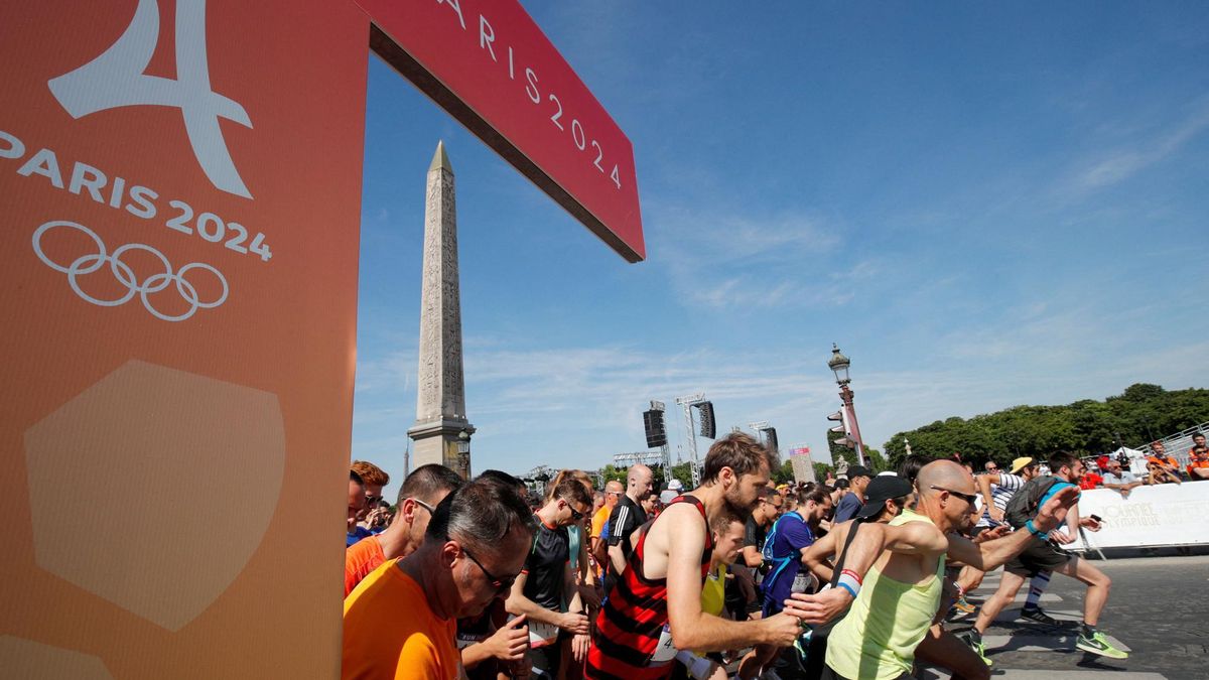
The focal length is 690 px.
The man in orange shirt near 437,587 sits 1557 millimetres from the camera.
The spot at pixel 35,576 sits 995 millimetres from the camera.
The distance from the spot at pixel 41,86 to the man in orange shirt near 437,587 is 1178 millimetres.
